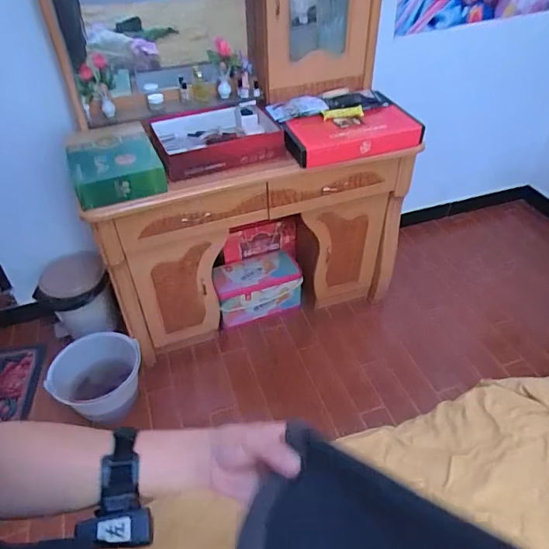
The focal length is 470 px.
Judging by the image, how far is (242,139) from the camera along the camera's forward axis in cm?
139.2

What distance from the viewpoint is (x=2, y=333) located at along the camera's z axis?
5.998ft

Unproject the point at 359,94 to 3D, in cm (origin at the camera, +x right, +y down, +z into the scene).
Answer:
(28.3, -60.0, 154.8)

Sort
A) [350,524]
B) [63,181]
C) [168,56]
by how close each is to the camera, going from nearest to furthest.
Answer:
[350,524] → [63,181] → [168,56]

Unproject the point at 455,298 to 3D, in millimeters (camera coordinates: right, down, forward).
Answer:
(826, 108, 2123)

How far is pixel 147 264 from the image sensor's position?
4.781 ft

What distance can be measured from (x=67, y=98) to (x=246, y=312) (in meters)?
0.94

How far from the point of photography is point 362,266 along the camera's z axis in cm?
180.1

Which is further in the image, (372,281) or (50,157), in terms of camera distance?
(372,281)

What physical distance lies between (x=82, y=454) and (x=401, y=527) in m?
0.31

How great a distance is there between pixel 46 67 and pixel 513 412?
1.55m

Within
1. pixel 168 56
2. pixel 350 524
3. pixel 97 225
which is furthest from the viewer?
pixel 168 56

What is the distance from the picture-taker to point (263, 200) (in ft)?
4.67

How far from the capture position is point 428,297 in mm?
2158

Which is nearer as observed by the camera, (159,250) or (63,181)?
(159,250)

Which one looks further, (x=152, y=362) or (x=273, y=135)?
(x=152, y=362)

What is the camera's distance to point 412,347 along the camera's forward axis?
200.2 centimetres

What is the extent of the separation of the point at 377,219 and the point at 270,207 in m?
0.44

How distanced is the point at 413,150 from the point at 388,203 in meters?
0.24

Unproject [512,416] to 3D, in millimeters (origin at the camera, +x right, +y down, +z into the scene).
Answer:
(532, 316, 1038)

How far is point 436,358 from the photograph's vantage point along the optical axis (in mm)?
1931

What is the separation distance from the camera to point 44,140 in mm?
1537

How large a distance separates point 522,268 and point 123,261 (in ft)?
5.54
